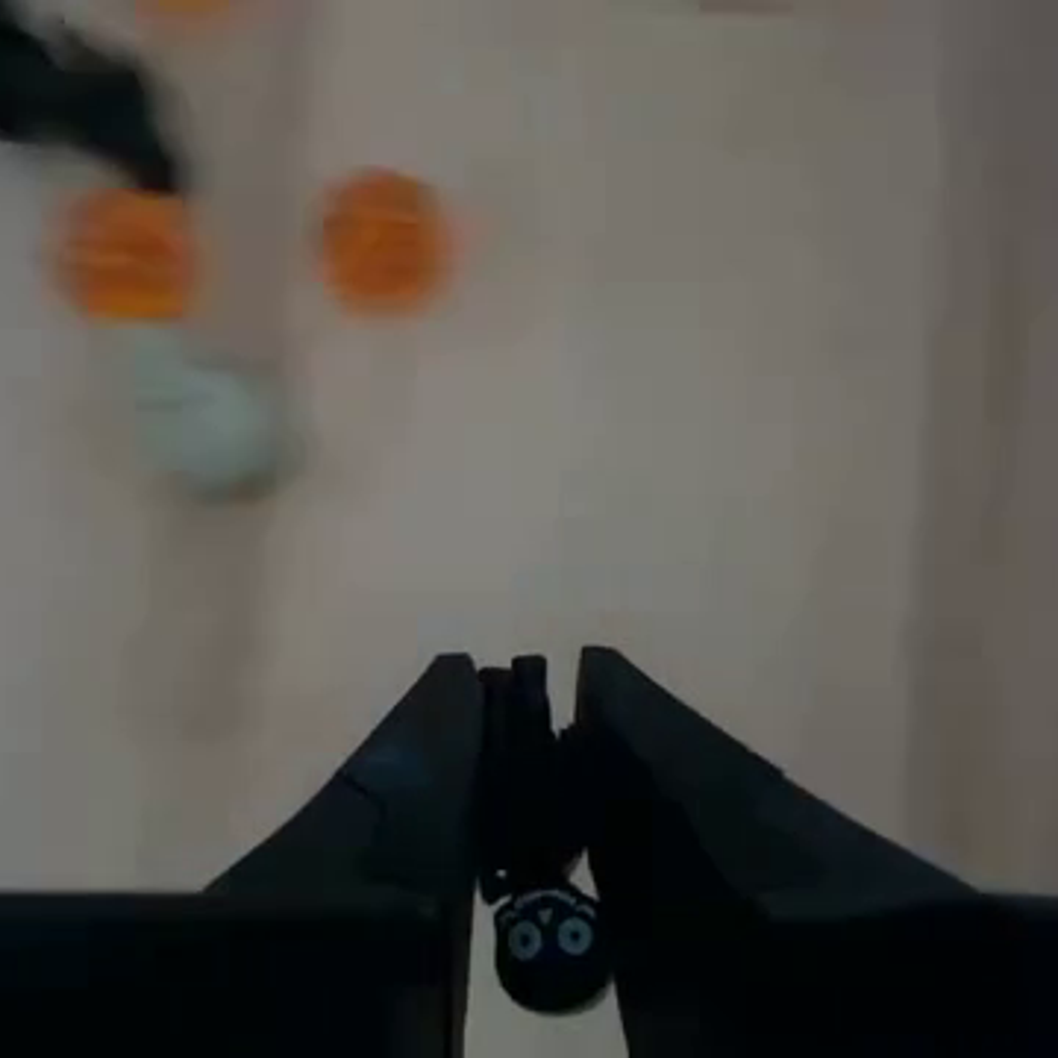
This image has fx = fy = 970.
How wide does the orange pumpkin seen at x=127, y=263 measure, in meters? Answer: Maybe 0.025 m.
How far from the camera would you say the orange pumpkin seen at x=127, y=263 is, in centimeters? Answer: Estimated at 17.3 cm.
